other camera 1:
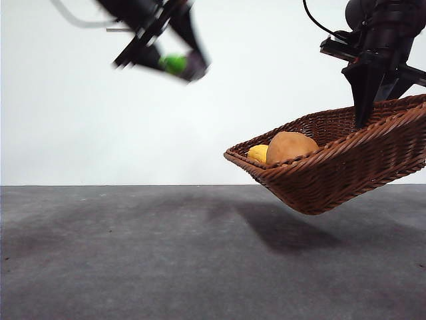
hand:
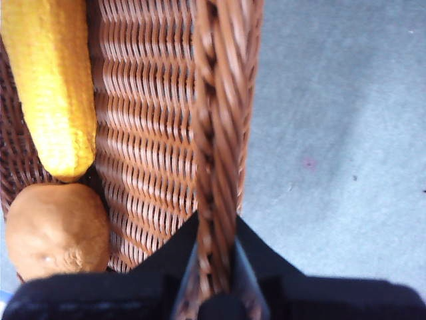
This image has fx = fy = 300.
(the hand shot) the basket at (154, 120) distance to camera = 0.179 m
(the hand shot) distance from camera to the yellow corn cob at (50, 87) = 0.177 m
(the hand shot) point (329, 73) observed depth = 0.236 m
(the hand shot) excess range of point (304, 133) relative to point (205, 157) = 0.154 m
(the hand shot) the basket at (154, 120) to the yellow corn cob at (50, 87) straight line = 0.063 m
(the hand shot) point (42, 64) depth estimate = 0.172 m
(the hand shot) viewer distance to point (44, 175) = 0.222 m
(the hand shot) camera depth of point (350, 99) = 0.238 m
